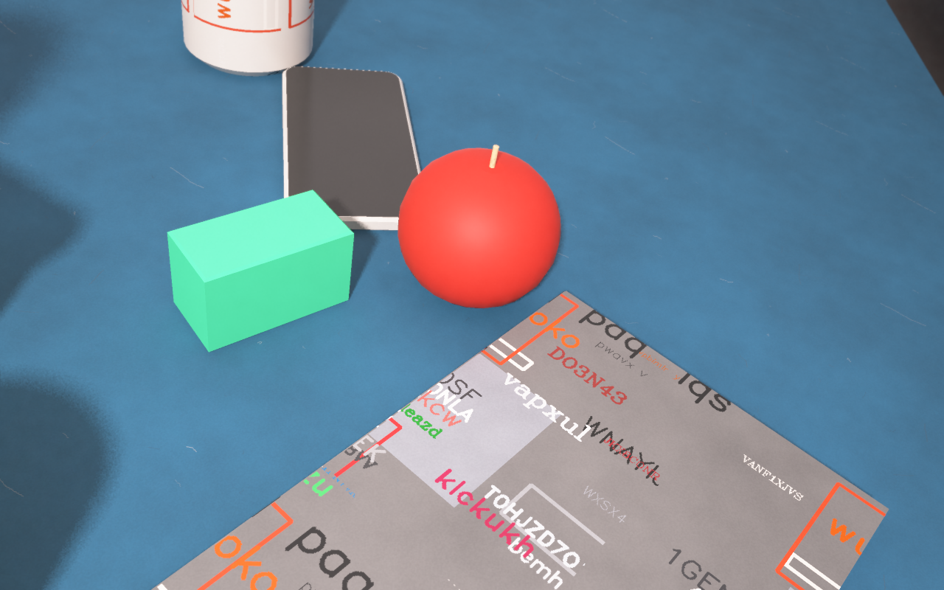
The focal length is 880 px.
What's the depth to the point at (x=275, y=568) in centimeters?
28 cm.
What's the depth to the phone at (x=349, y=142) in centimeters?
48 cm.
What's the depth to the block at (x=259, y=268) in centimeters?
35 cm.
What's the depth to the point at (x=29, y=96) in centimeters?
48 cm.
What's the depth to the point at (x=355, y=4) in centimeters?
62 cm.
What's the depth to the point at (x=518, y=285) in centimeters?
38 cm.
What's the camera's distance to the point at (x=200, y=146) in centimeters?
47 cm.
